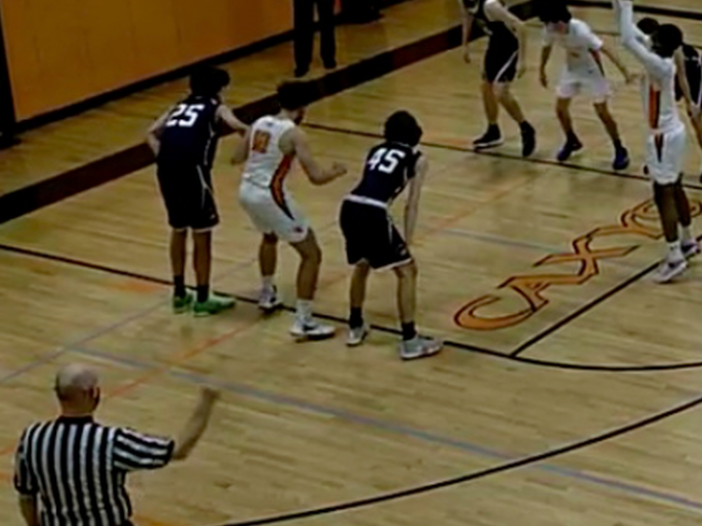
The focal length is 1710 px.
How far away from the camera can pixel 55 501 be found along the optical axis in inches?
250

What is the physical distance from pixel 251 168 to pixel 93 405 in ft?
13.1

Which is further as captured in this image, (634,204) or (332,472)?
(634,204)

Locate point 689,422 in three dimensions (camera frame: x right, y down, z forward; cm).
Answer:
(180, 85, 911)

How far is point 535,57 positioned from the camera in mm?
16494

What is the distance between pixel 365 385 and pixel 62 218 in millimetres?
4140

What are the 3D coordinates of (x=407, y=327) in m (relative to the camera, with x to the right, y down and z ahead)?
(0.33, 0.38, 10.07)

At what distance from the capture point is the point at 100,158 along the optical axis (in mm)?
14549

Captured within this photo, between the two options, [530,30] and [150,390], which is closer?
[150,390]

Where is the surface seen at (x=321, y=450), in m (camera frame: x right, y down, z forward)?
(-0.16, 1.00, 9.18)

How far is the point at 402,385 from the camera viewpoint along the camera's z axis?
9855 mm

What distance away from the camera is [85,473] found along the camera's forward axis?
20.6ft

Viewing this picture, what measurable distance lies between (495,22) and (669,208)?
3.00 metres

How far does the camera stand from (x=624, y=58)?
16118 millimetres

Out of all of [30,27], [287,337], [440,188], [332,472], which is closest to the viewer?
[332,472]

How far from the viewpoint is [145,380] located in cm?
1022

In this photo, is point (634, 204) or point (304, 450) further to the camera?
point (634, 204)

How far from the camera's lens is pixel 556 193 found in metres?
12.7

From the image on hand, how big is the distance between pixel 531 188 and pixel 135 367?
3798 millimetres

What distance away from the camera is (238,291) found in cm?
1144

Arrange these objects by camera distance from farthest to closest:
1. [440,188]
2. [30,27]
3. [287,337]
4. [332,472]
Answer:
[30,27], [440,188], [287,337], [332,472]

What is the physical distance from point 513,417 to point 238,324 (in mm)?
2295

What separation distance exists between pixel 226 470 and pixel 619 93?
23.6 ft
